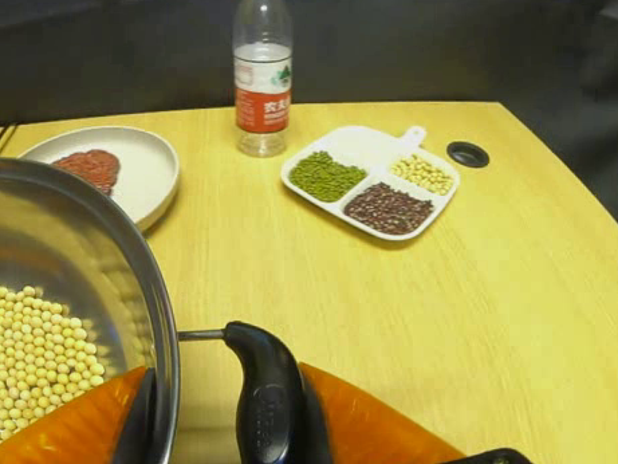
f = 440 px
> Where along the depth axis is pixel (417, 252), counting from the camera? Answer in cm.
Approximately 37.2 centimetres.
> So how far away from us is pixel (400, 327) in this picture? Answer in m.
Approximately 0.313 metres.
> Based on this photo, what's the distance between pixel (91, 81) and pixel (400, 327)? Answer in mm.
Approximately 479 millimetres.
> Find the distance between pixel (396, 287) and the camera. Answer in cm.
Approximately 34.3 centimetres.
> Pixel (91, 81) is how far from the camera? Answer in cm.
Approximately 46.5 centimetres.
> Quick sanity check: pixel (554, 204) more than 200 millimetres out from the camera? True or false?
True.
